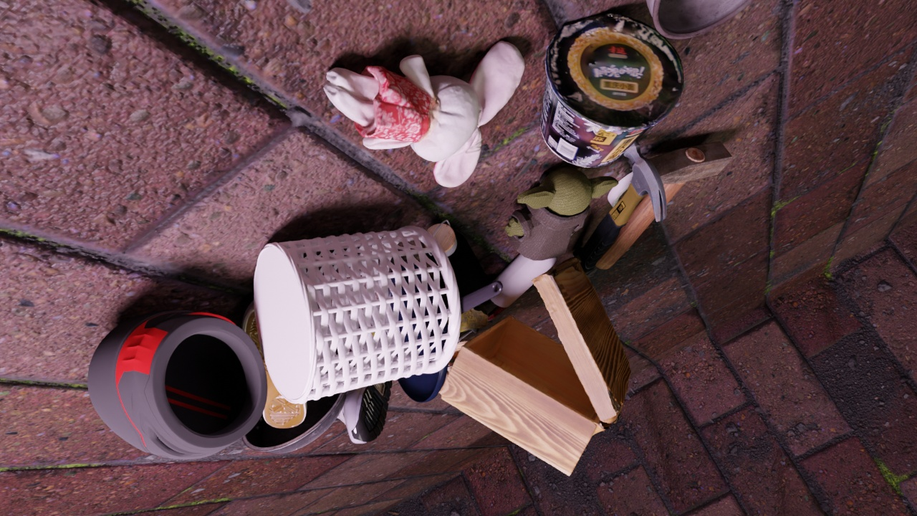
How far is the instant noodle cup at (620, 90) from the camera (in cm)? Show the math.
Edge pixels: (607, 12), (607, 164)
Real size across the view ≈ 16.0 cm
Size in pixels = 164 - 12 = 152 px
Focal length ≈ 660 px
Depth = focal length × real size / size in pixels = 660 × 16.0 / 152 = 69.5 cm
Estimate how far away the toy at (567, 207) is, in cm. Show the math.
Edge pixels: (580, 170), (520, 254)
Real size across the view ≈ 14.7 cm
Size in pixels = √((580 - 520)² + (254 - 170)²) = 103 px
Depth = focal length × real size / size in pixels = 660 × 14.7 / 103 = 94.2 cm
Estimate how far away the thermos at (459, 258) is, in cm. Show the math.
Edge pixels: (442, 221), (477, 290)
Real size across the view ≈ 11.1 cm
Size in pixels = √((477 - 442)² + (290 - 221)²) = 77 px
Depth = focal length × real size / size in pixels = 660 × 11.1 / 77 = 95.1 cm
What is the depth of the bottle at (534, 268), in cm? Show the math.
Edge pixels: (493, 303), (568, 238)
Real size across the view ≈ 16.6 cm
Size in pixels = √((568 - 493)² + (303 - 238)²) = 99 px
Depth = focal length × real size / size in pixels = 660 × 16.6 / 99 = 110.7 cm
